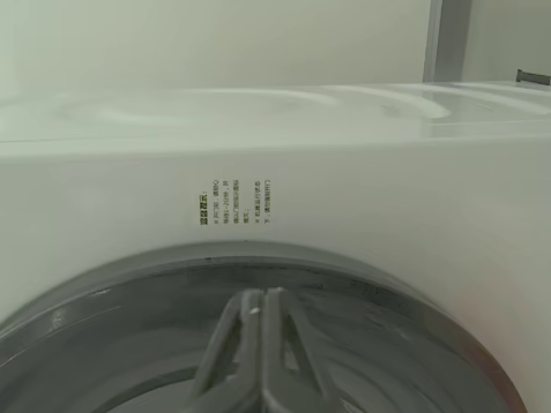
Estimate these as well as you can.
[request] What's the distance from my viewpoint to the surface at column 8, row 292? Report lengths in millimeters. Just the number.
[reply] 375
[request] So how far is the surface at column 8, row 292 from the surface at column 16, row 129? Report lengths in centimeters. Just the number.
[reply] 13
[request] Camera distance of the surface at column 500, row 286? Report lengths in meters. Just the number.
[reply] 0.41
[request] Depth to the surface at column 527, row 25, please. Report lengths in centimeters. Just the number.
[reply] 82
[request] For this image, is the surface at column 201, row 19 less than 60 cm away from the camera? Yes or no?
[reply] no
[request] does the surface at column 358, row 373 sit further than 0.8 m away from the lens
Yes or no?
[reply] no
